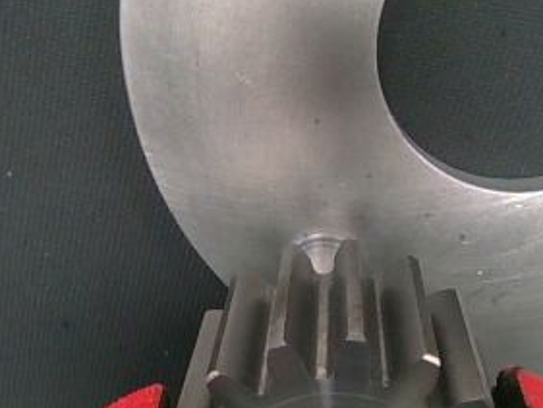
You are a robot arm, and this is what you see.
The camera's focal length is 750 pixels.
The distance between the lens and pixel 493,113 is 5.1 in.
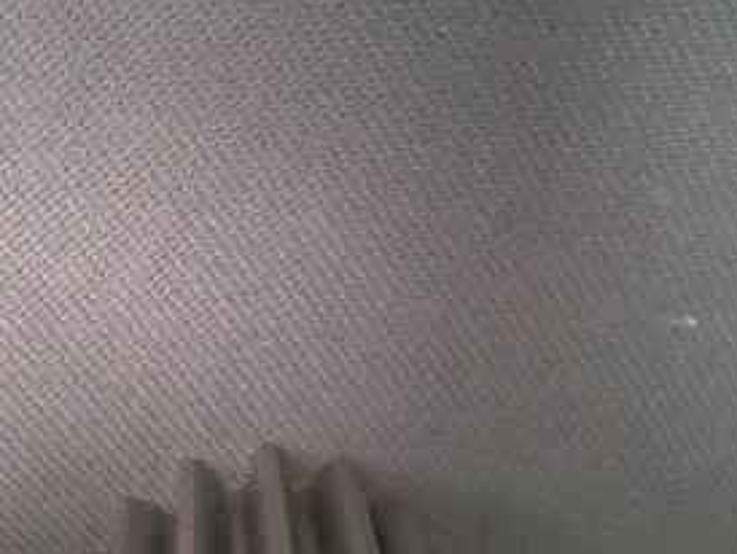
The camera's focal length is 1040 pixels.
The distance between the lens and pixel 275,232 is 4.0 in.
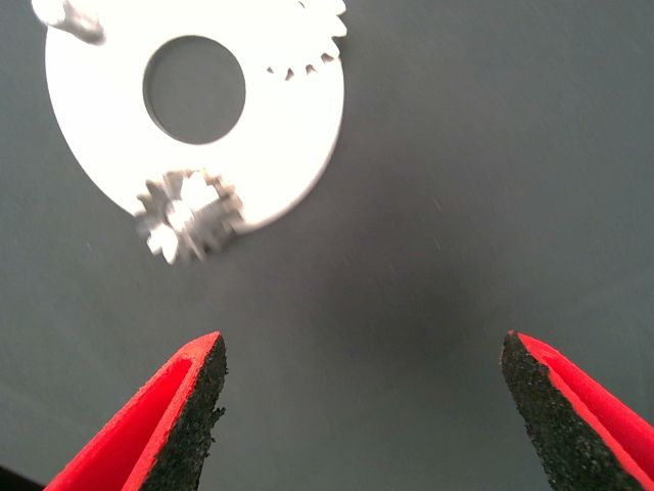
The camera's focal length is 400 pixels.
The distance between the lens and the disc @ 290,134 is 7.4 in.
